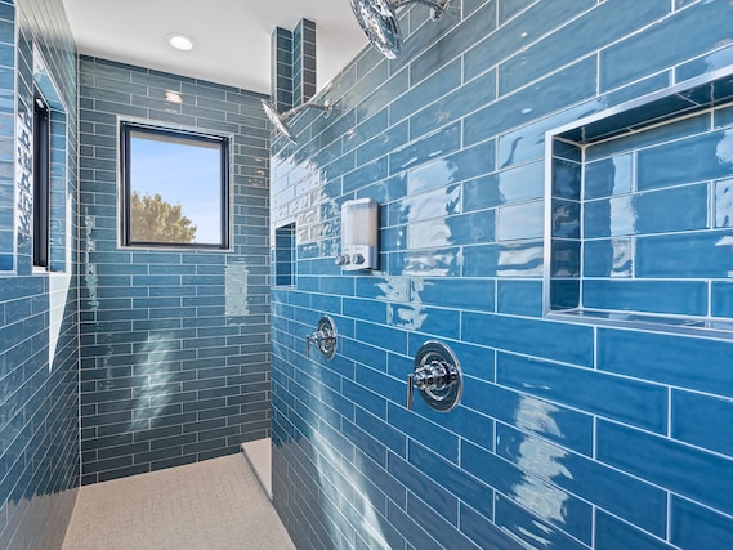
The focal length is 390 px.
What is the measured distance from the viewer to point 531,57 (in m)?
0.78

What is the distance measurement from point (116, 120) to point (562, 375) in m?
2.76

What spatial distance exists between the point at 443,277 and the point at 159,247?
7.14 feet

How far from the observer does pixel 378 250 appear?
1.25 m

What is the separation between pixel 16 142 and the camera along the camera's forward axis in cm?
115

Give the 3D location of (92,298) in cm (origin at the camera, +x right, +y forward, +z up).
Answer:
(-169, 234, -14)

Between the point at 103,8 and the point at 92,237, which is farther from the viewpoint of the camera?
the point at 92,237

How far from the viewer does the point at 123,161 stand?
242cm

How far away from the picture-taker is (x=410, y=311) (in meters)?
1.11

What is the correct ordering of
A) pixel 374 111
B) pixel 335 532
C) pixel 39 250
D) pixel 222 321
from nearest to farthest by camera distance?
pixel 374 111 < pixel 335 532 < pixel 39 250 < pixel 222 321

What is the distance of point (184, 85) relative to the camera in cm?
253

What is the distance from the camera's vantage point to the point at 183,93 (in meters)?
2.53

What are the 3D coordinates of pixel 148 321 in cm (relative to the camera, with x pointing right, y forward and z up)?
(-142, 249, -30)

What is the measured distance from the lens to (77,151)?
2.26m

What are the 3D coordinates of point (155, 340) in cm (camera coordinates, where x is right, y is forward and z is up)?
(-139, 251, -43)

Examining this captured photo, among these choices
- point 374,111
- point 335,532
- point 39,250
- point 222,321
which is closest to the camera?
point 374,111

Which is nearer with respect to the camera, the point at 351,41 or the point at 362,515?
the point at 362,515

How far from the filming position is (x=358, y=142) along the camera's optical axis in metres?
1.36

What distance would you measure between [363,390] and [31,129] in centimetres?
152

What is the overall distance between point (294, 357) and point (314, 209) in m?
0.73

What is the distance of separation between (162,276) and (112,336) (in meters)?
0.48

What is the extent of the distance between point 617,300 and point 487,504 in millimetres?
515

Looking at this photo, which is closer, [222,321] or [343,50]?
[343,50]
